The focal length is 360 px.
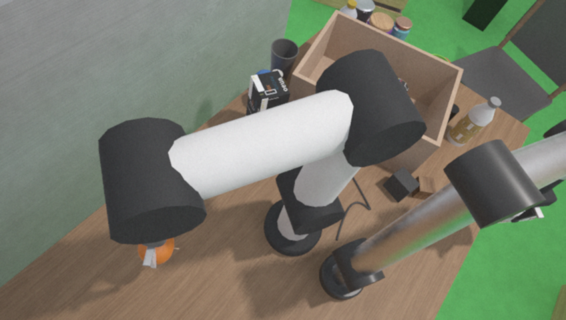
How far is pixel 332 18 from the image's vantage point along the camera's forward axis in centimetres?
103.5

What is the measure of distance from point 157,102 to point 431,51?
7.084ft

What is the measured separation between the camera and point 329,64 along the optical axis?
1179 mm

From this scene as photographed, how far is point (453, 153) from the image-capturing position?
42.77 inches

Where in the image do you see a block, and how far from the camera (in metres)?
[424, 188], 0.954 metres

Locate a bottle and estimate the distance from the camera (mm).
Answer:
[473,122], 1009 mm

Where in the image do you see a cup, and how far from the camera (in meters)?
(284, 51), 1.083 meters

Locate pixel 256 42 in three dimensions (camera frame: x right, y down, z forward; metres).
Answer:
(-0.108, -0.481, 1.481)

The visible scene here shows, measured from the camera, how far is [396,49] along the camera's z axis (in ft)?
3.46

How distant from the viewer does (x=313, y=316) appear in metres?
0.80

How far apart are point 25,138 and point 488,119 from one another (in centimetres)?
117.7

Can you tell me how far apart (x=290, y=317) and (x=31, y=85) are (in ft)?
2.46

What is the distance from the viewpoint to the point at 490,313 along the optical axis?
5.763 ft

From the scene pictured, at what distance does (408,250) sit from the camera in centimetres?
58.1

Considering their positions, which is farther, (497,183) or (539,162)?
(539,162)

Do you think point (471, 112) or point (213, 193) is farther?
point (471, 112)

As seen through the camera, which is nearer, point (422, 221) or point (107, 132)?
point (107, 132)

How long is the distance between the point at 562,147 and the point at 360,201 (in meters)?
0.50

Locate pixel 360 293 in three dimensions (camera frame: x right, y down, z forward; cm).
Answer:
(17.8, 30.9, 83.9)

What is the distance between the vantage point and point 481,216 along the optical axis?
1.418ft
